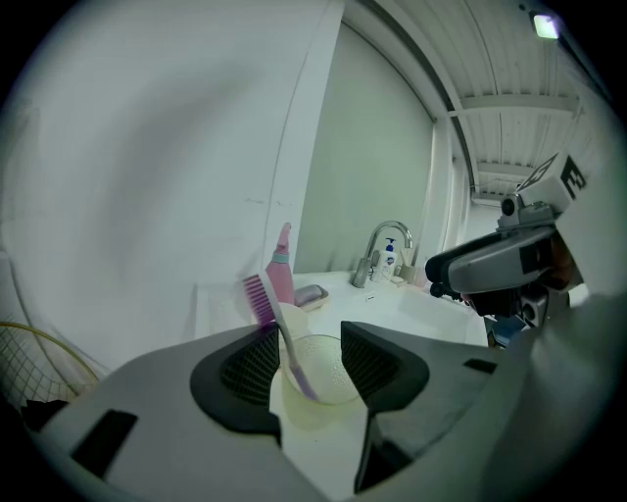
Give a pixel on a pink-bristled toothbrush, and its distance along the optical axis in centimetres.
(278, 315), 9 centimetres
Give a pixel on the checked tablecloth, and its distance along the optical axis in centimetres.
Can't see any checked tablecloth
